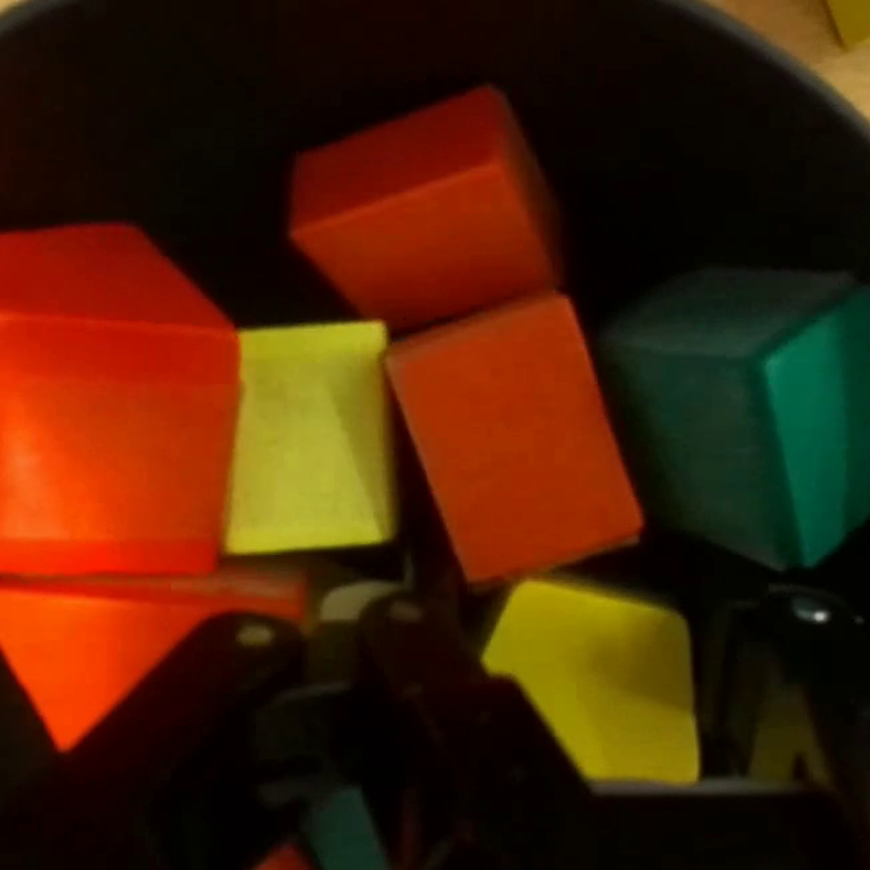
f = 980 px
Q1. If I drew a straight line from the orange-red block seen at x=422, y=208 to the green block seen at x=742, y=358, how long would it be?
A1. About 0.05 m.

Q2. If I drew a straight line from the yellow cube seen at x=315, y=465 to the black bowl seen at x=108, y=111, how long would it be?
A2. About 0.05 m.

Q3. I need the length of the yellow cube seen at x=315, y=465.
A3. About 0.03 m.

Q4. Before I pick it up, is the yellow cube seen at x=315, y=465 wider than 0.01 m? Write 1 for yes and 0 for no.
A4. 1

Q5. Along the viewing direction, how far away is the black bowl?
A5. About 0.13 m.

